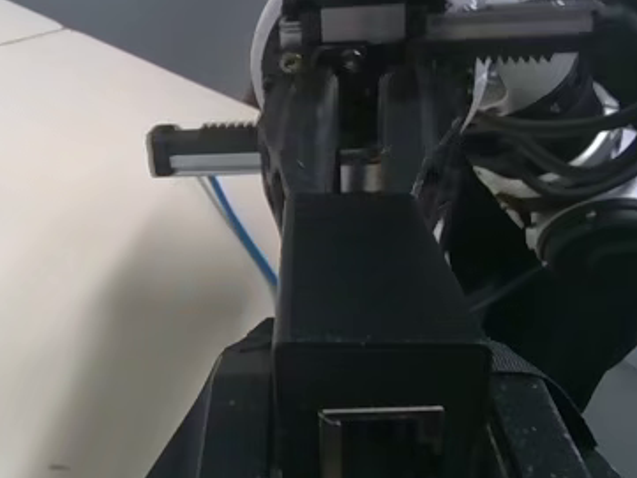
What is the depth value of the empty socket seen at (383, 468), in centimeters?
It's 6.6 centimeters away.

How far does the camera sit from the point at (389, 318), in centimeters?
Looks like 6.8 centimeters.

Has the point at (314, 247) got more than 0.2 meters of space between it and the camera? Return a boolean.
False

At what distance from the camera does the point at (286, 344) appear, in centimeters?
It's roughly 6.3 centimeters from the lens.

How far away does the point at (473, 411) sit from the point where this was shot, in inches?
Roughly 2.6 inches from the viewpoint.

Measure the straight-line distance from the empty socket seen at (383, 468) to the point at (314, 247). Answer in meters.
Estimated: 0.028 meters.

